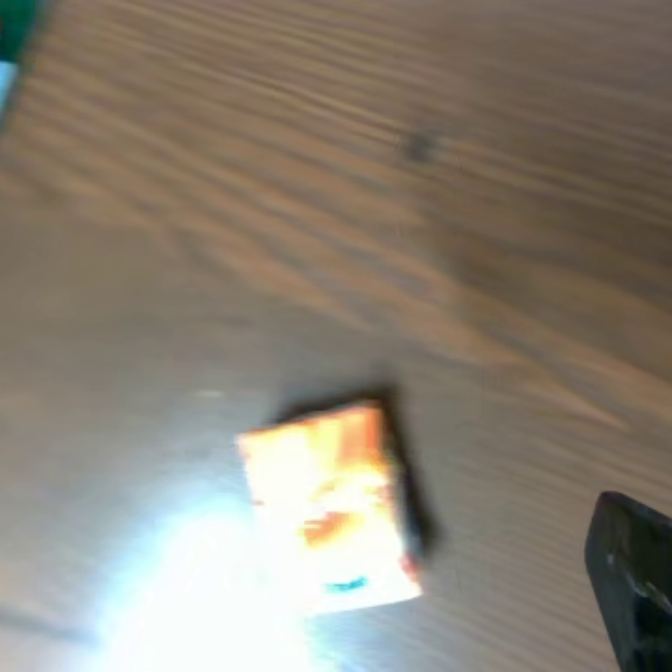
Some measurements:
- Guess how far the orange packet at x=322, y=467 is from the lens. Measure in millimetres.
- Roughly 235 mm from the viewpoint.
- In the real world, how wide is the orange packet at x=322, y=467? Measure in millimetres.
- That'd be about 56 mm.
